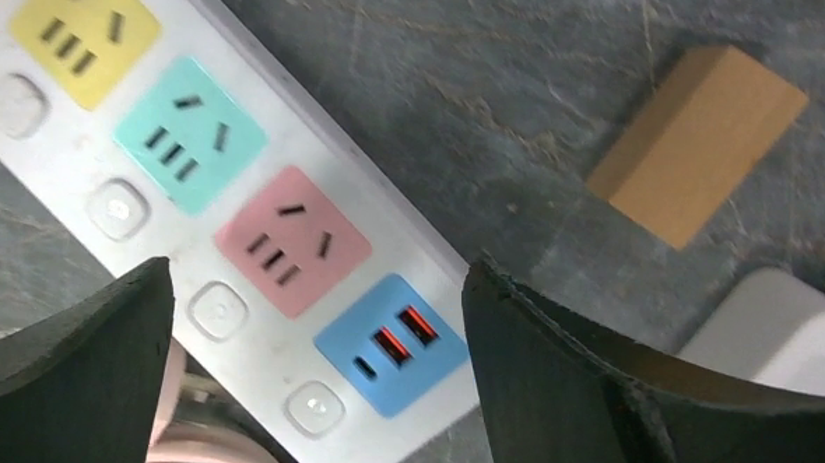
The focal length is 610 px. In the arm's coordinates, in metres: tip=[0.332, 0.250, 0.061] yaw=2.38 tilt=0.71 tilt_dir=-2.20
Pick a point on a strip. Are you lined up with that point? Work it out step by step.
Strip: pixel (189, 136)
Where the gripper would land if lowered straight down: (327, 245)
Gap right in the picture: about -0.039 m
Gap up in the picture: about 0.031 m
Picture right, in the arm's axes = (cos(yaw), sin(yaw)) = (cos(2.38), sin(2.38)) = (-0.724, 0.690)
Picture up, in the arm's axes = (-sin(yaw), cos(yaw)) = (-0.690, -0.724)
Move = gap right * picture right + gap up * picture up = -0.039 * (-0.724, 0.690) + 0.031 * (-0.690, -0.724) = (0.007, -0.049) m
Goal = tip + move = (0.332, 0.250) + (0.007, -0.049) = (0.339, 0.201) m
Length of the move = sqrt(0.007^2 + (-0.049)^2) = 0.049 m
Lined up (within 0.02 m)? 0.049 >= 0.02, so no
